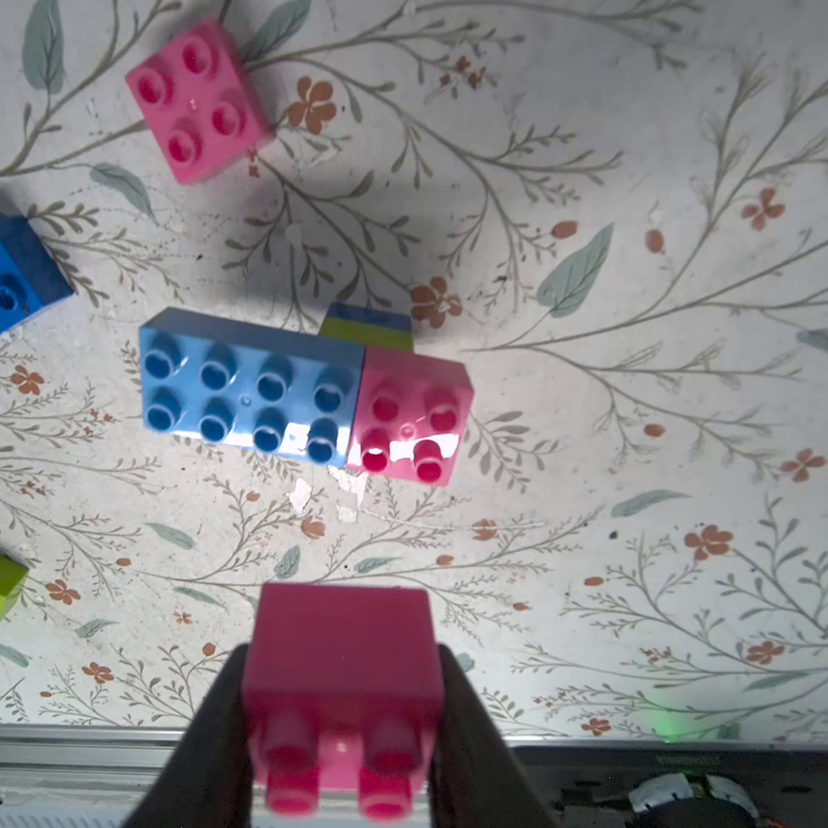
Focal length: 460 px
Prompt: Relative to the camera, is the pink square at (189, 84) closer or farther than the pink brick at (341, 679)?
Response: Farther.

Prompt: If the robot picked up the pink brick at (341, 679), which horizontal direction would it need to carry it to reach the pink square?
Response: Left.

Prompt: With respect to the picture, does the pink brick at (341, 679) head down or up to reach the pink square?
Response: Up.

